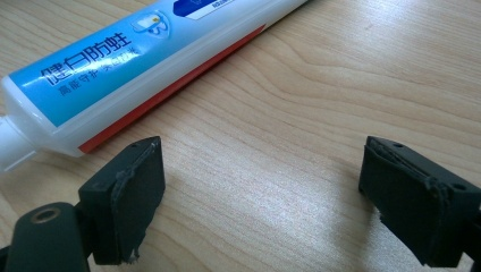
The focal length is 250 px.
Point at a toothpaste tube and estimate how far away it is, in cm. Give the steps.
Position in the image: (141, 56)
Endpoints: (121, 20), (161, 101)
Span in the image = √((161 − 121)² + (101 − 20)²) = 90 px
Physical span ≈ 3.7 cm
Distance from the camera = focal length × physical span ÷ span in the image = 250 × 3.7 ÷ 90 = 10.3 cm
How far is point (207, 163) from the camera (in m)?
0.109
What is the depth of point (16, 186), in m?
0.105
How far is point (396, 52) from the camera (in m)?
0.139
